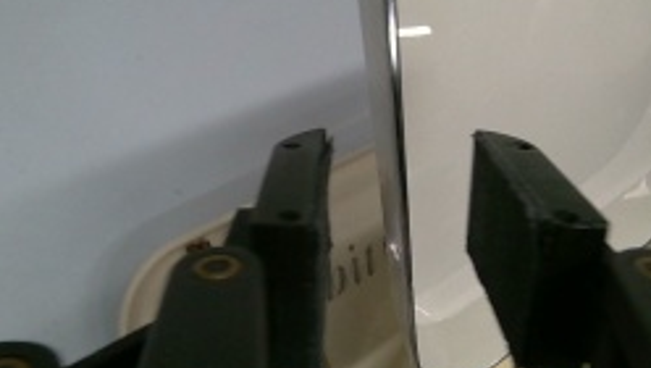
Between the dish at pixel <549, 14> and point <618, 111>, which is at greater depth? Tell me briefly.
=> point <618, 111>
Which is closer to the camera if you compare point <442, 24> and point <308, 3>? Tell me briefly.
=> Going with point <442, 24>.
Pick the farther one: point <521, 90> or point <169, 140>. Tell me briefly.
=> Probably point <169, 140>.
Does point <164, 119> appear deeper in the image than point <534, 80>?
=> Yes.
